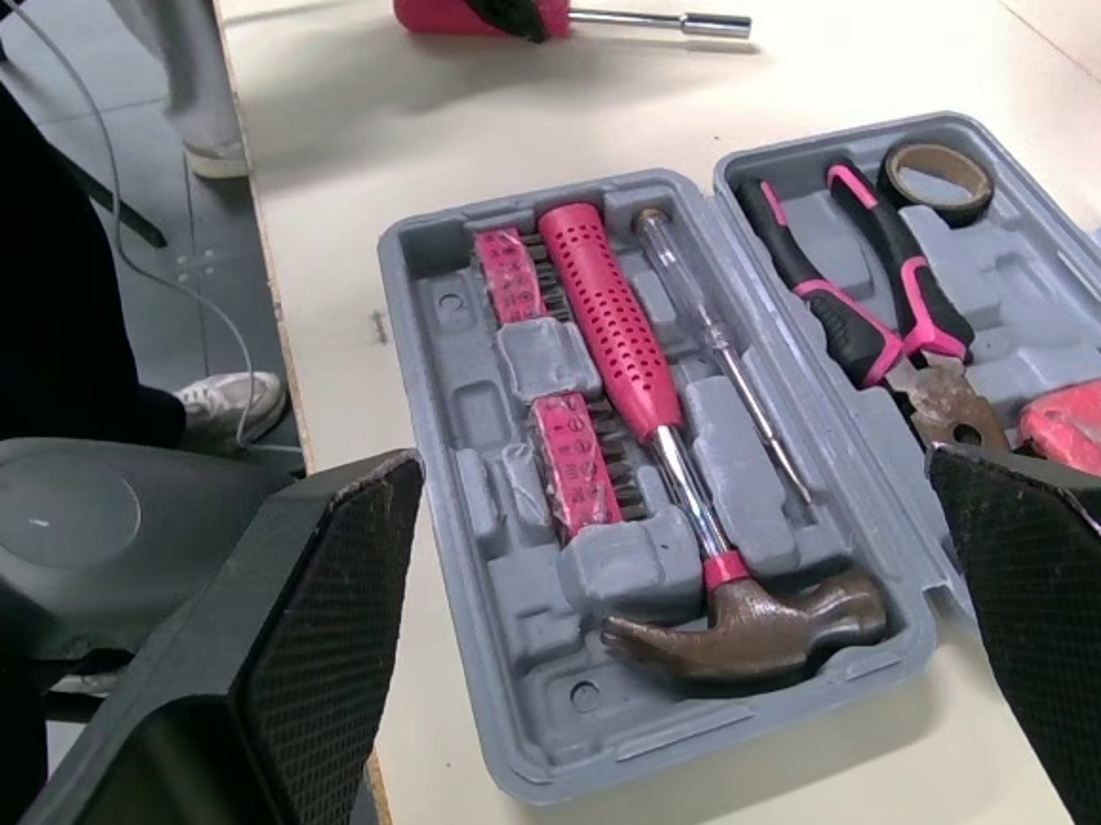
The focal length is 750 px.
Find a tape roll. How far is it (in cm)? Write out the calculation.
Pixel: (927, 173)
Endpoints: (882, 160), (989, 202)
Apparent size = √((989 − 882)² + (202 − 160)²) = 115 px
Physical size ≈ 4.4 cm
Distance = focal length × physical size / apparent size = 750 × 4.4 / 115 = 28.7 cm
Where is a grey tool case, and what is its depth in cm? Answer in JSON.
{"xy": [1062, 305], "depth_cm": 25.8}
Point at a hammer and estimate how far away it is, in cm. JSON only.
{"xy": [763, 637], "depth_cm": 19.4}
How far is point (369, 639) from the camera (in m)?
0.08
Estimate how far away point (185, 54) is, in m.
1.12
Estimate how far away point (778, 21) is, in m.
0.37
